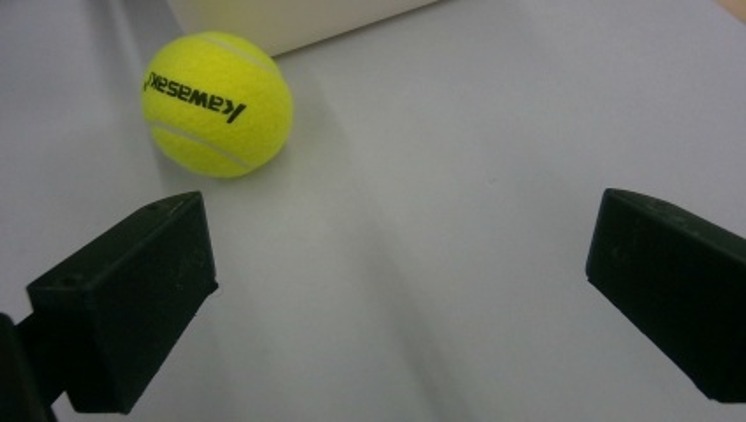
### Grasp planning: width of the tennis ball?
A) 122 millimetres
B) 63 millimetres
B

